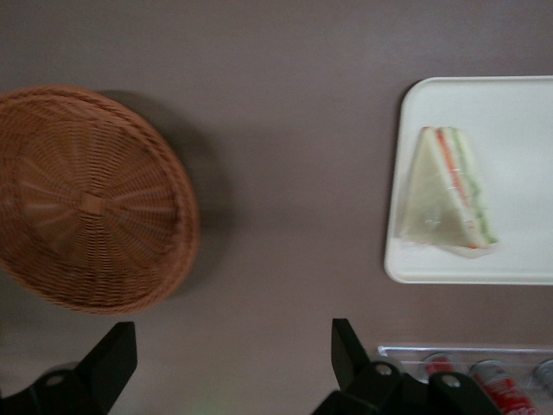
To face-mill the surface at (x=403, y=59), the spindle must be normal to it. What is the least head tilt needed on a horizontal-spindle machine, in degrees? 90
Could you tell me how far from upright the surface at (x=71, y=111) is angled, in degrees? 32
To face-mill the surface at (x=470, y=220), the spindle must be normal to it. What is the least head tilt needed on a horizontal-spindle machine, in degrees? 56
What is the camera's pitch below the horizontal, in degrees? 70
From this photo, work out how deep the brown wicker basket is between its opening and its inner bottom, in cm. 4.4
